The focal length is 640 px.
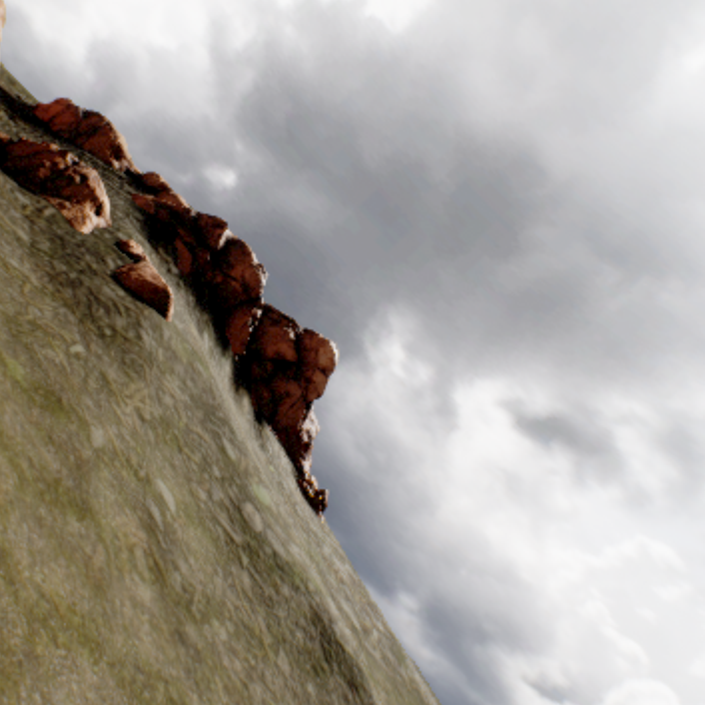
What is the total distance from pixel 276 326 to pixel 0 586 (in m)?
38.5

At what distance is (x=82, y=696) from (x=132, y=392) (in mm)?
12087

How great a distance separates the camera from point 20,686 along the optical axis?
8.60 metres

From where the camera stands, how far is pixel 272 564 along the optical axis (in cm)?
2347

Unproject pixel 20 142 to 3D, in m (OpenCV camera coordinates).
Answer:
(-16.48, -10.37, 28.76)

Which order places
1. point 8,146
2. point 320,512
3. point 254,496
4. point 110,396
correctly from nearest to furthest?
point 110,396
point 254,496
point 8,146
point 320,512

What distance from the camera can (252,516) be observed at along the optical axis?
24.6 meters

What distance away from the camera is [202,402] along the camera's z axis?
26671 mm

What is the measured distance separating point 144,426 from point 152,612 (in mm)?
7208

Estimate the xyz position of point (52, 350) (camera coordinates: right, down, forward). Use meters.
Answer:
(-8.70, -0.07, 17.51)

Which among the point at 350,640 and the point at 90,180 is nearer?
the point at 350,640

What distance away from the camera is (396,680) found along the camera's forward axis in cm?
3456

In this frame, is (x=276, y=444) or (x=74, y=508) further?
(x=276, y=444)

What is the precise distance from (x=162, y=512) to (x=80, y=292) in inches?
362

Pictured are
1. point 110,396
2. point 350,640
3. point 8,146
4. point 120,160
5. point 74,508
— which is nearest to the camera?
point 74,508

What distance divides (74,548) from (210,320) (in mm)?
24686

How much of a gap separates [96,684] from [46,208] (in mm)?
21257

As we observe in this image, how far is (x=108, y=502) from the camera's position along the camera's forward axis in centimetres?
1539

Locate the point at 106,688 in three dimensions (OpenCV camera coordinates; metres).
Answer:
(-4.26, 5.64, 11.08)

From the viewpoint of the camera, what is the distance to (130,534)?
1564cm

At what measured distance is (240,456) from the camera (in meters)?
27.4

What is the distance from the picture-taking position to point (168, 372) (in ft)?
81.0

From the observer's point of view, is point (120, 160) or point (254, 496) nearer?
point (254, 496)
